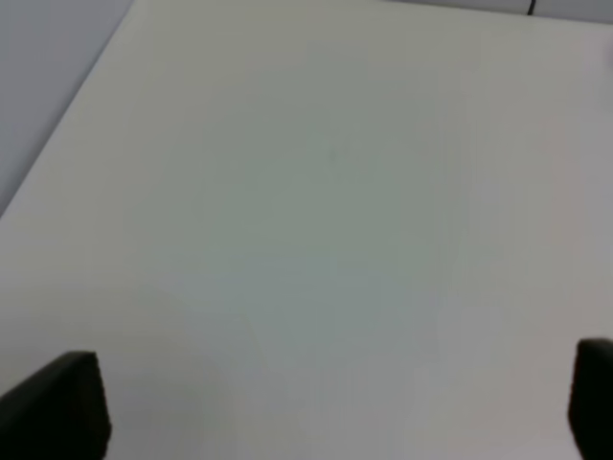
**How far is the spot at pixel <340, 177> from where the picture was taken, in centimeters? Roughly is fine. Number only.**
47

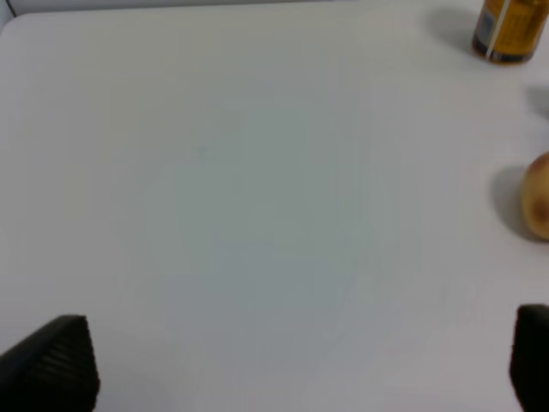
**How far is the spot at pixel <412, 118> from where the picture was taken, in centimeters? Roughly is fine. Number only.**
51

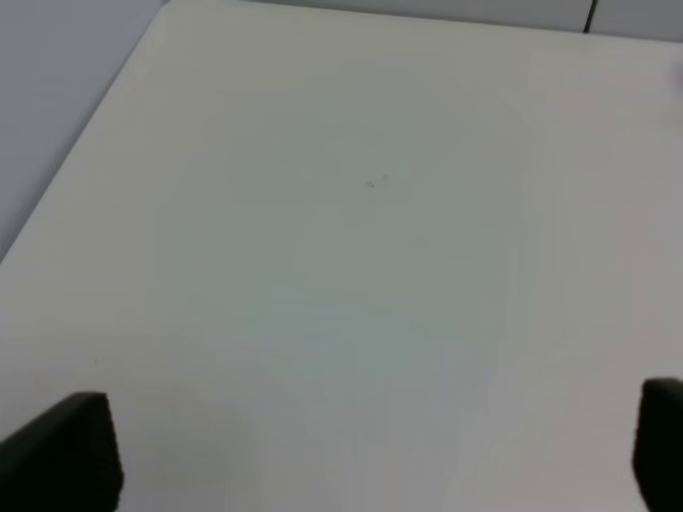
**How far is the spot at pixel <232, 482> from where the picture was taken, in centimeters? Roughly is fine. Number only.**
35

